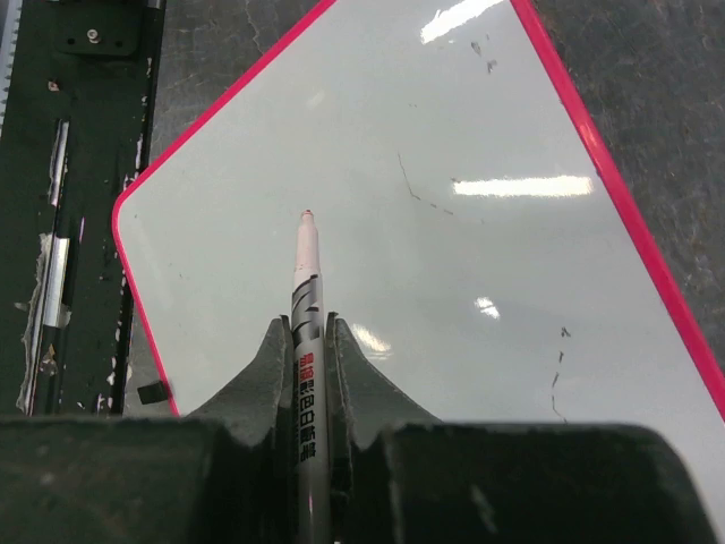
[request] In terms of depth, which comes first from the camera: the spot at pixel column 692, row 407 or the spot at pixel column 429, row 506?
[reply] the spot at pixel column 429, row 506
[request] In three-dimensional space, how far apart are the spot at pixel column 429, row 506 and the spot at pixel column 651, row 291?
[reply] 177 mm
[request] Is the spot at pixel column 224, row 312 nearer than 600 mm to the camera or not? Write 1 for yes and 0 for no.
[reply] 1
[request] closer one? the spot at pixel column 118, row 212 / the spot at pixel column 404, row 313
[reply] the spot at pixel column 404, row 313
